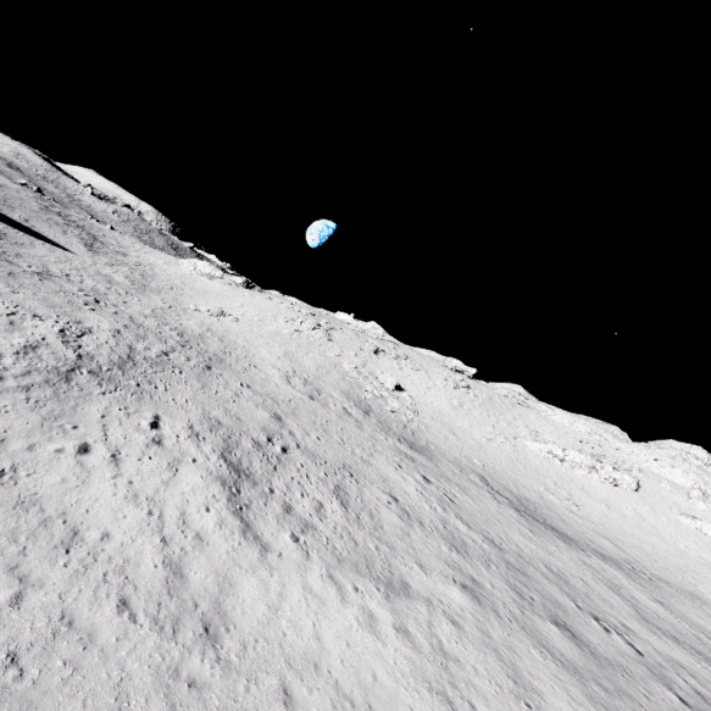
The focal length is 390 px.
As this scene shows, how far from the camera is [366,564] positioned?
14.1 m

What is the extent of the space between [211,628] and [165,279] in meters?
48.9

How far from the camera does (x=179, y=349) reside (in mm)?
27526

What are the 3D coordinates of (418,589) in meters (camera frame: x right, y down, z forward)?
(2.24, 8.17, 13.72)

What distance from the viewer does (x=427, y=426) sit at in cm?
4017

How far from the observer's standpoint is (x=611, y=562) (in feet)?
88.1

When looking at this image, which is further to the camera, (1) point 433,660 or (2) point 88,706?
(1) point 433,660

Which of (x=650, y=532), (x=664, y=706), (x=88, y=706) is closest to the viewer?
(x=88, y=706)

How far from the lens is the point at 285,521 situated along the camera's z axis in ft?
48.0

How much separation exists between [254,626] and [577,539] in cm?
2740

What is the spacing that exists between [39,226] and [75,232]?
21.4ft

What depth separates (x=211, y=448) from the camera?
56.2 feet

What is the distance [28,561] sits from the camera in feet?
29.5

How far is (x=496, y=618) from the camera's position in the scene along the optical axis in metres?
13.8

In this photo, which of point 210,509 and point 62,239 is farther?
point 62,239

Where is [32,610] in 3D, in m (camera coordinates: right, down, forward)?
(-6.40, 5.06, 8.08)

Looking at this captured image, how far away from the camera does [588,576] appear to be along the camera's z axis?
70.2 ft

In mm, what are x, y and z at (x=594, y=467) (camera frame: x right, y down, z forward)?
(26822, 12564, 43053)

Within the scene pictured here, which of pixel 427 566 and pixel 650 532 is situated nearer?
pixel 427 566

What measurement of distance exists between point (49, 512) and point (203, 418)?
877 cm

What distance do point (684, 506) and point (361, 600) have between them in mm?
47249

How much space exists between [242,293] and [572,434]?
5201 cm

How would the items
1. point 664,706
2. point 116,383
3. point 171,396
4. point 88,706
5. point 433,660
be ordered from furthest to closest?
point 171,396 → point 116,383 → point 664,706 → point 433,660 → point 88,706
